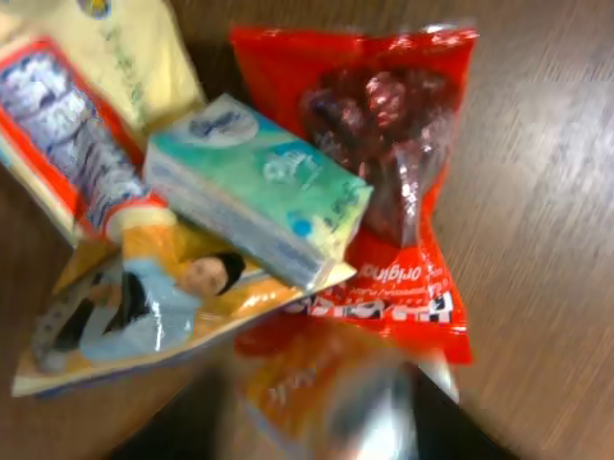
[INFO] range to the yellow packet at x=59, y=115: 5 inches
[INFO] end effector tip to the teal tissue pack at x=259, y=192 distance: 2 inches
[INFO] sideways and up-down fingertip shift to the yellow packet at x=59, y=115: left by 3 inches, then up by 2 inches
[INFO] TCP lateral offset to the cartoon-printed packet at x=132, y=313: left by 2 inches
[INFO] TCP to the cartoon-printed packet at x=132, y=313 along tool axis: 1 inch
